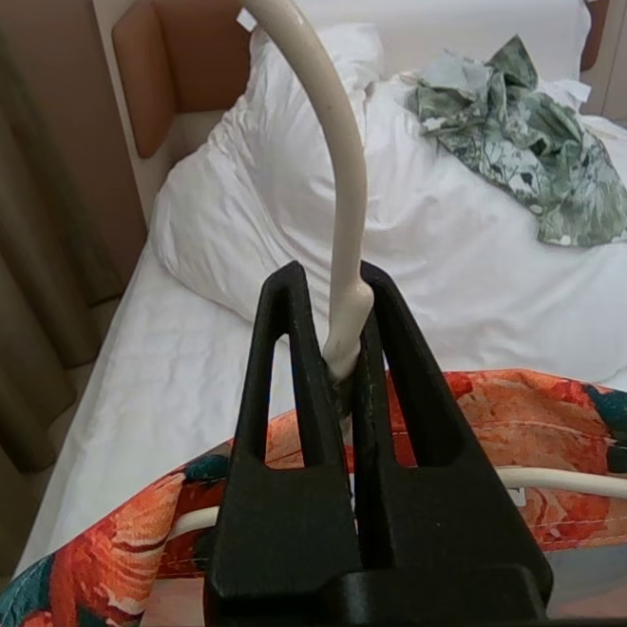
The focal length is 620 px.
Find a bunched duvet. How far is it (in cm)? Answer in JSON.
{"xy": [424, 245], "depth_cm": 92.3}
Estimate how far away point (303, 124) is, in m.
0.95
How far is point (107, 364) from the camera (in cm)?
112.6
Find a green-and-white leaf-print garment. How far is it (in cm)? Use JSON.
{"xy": [518, 139], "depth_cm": 90.3}
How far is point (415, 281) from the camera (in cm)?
94.4
